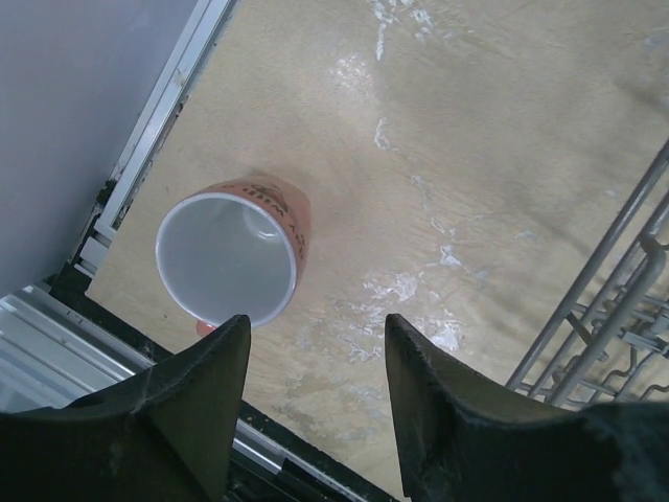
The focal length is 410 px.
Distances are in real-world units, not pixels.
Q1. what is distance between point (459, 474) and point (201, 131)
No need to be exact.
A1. about 24 centimetres

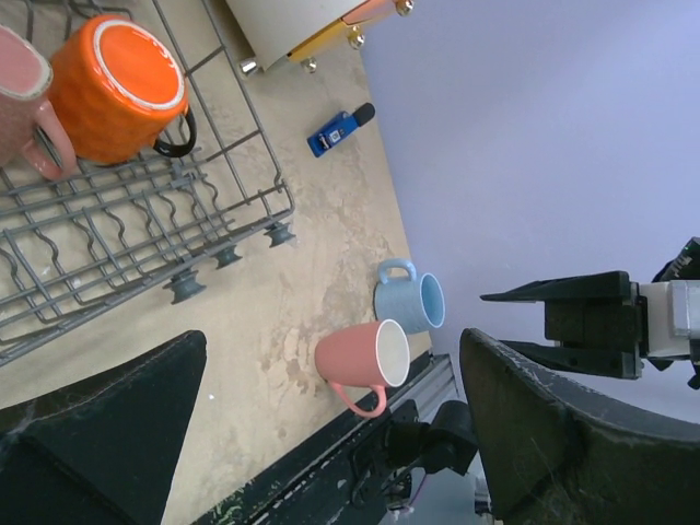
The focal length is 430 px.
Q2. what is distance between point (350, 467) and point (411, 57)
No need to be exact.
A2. about 76 centimetres

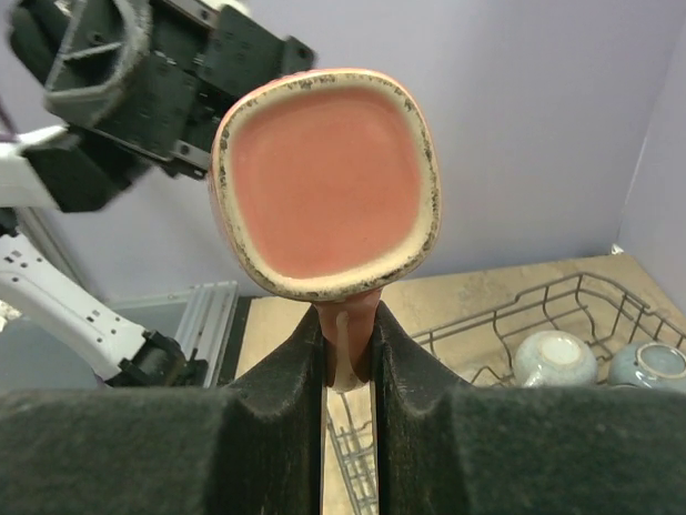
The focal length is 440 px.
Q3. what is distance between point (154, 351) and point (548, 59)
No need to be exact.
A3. about 68 centimetres

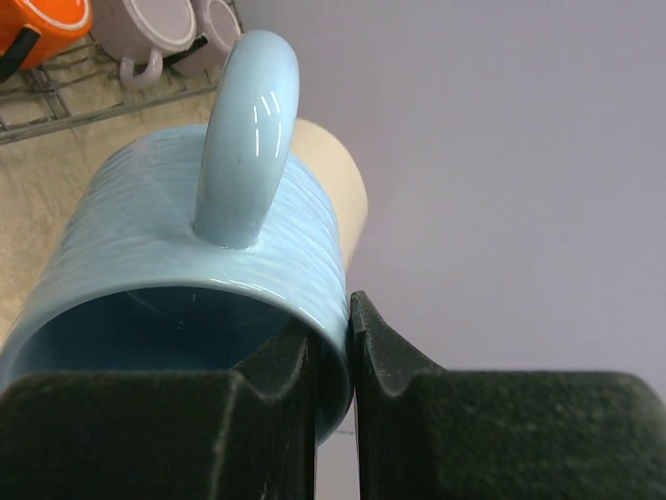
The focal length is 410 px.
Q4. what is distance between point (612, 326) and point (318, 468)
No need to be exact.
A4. about 47 centimetres

